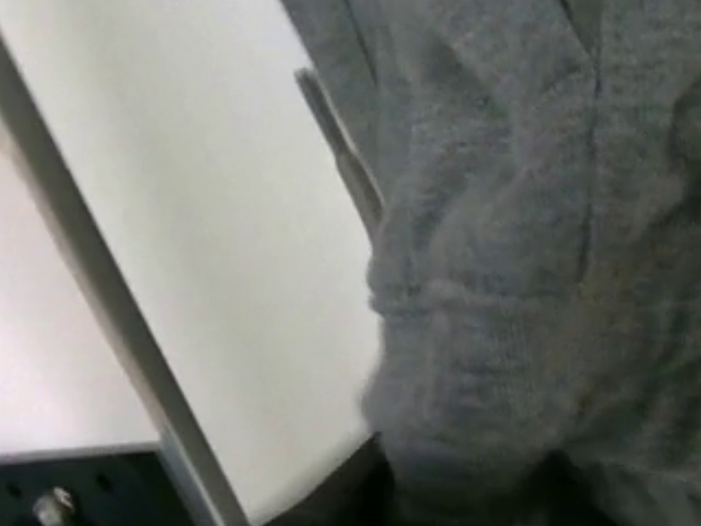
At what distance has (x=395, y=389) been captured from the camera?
0.122 metres

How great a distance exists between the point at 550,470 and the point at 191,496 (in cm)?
18.5

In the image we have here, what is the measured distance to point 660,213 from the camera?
0.132 m

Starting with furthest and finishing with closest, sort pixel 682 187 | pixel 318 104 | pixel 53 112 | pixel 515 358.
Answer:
1. pixel 53 112
2. pixel 318 104
3. pixel 682 187
4. pixel 515 358

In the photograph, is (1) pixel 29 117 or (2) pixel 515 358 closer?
(2) pixel 515 358

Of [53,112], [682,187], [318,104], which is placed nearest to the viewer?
[682,187]

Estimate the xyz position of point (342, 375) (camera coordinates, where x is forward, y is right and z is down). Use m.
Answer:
(0.236, -0.002, 0.031)

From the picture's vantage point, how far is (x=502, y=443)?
0.378 ft

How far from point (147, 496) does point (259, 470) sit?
0.135 feet

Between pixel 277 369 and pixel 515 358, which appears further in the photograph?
pixel 277 369

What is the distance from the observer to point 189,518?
0.284 metres

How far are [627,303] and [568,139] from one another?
36 millimetres

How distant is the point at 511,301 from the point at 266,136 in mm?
112

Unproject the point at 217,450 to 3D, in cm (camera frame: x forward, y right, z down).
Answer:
(27.0, -4.0, 5.8)

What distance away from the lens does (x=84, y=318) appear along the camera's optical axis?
0.257 metres

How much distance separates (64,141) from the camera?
0.239 m

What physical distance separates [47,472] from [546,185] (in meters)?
0.230

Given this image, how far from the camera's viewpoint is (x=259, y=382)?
0.821 feet

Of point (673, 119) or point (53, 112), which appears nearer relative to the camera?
point (673, 119)

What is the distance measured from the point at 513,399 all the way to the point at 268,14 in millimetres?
119

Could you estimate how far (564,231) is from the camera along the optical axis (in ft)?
0.384

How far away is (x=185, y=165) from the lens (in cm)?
22.7

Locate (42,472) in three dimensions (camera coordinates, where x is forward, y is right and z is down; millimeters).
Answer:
(296, -100, 69)
